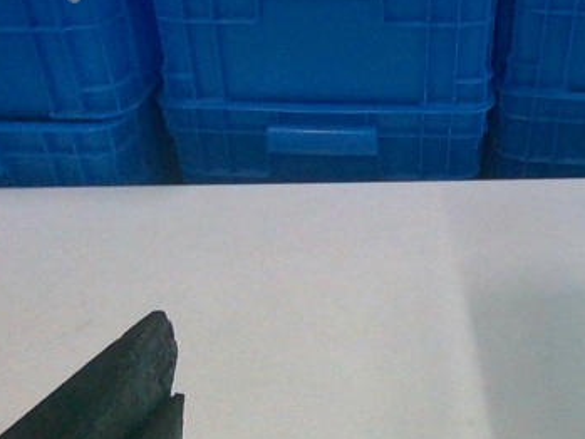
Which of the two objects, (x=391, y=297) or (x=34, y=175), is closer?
(x=391, y=297)

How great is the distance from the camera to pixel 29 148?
63.0 cm

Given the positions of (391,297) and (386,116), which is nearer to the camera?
(391,297)

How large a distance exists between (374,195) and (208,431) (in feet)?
0.836

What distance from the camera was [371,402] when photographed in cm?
39.7

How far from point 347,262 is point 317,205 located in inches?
3.18

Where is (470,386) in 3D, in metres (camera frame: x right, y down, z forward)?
(0.105, 0.099, 0.397)

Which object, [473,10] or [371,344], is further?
[473,10]

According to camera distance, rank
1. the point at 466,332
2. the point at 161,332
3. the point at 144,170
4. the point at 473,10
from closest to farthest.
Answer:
the point at 161,332 → the point at 466,332 → the point at 473,10 → the point at 144,170

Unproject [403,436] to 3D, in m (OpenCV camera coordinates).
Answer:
(0.061, 0.119, 0.375)

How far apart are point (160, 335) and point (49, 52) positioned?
0.535 metres

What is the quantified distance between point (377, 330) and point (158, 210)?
230mm

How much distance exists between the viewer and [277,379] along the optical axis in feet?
1.378

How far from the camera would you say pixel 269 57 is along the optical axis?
0.599 metres

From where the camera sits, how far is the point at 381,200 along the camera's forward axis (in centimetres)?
56.8

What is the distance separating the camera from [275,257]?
1.708ft

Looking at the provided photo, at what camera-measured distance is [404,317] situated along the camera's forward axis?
45.1 centimetres

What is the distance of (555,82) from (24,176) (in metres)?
0.494

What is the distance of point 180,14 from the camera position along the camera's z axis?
586 millimetres

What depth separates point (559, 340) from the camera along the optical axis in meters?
0.417

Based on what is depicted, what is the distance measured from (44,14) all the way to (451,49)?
33.2cm

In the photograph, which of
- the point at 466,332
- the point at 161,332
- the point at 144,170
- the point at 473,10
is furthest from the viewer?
the point at 144,170

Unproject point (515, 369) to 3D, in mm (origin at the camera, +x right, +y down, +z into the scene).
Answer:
(135, 91, 403)
